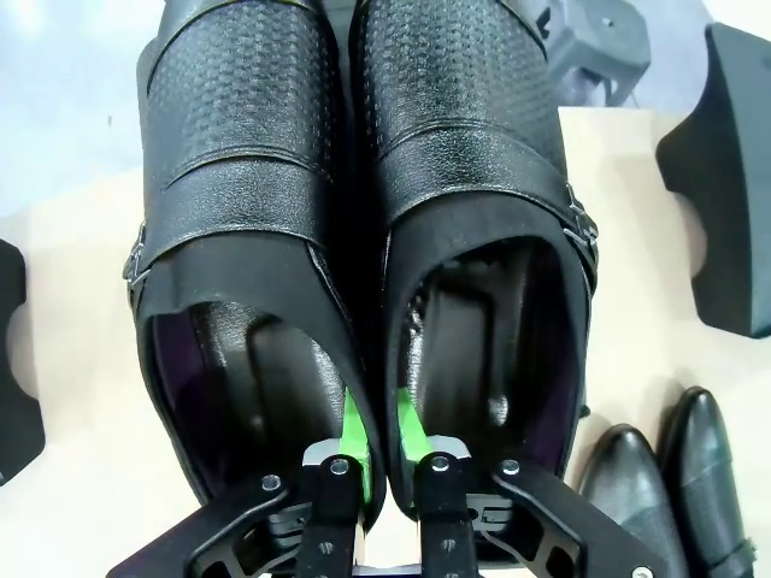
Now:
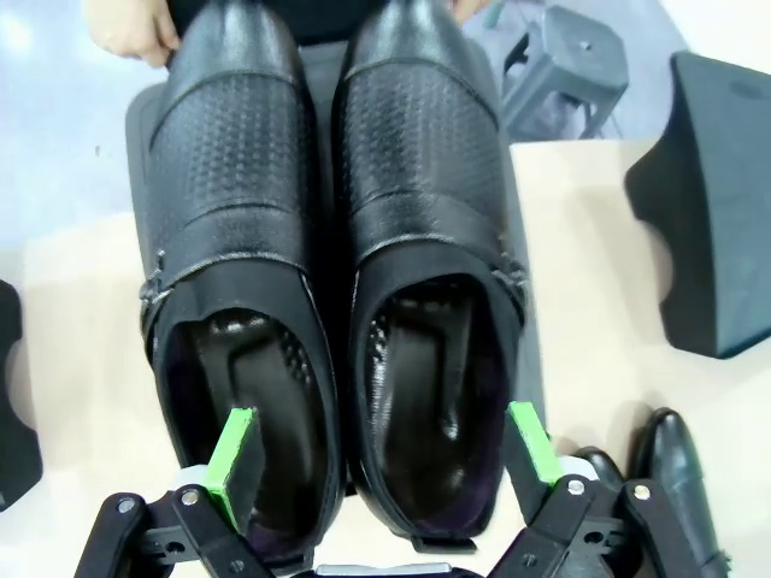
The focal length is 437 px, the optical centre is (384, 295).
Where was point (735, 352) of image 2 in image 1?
[768, 331]
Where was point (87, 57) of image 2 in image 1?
[99, 30]
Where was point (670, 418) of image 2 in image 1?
[703, 397]
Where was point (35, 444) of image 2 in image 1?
[37, 415]
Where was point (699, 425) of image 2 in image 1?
[730, 406]
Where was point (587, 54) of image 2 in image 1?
[609, 30]
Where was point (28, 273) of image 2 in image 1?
[32, 236]
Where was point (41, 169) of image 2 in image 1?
[52, 142]
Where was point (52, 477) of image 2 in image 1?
[54, 450]
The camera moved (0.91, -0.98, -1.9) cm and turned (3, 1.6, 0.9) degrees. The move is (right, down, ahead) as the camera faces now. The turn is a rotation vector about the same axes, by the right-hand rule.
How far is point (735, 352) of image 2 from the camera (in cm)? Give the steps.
In image 1: (768, 331)
Lens distortion: too large to triangulate
Depth ≈ 27.8 cm
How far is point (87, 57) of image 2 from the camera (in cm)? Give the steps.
In image 1: (99, 30)
Lens distortion: too large to triangulate
Depth ≈ 120.5 cm
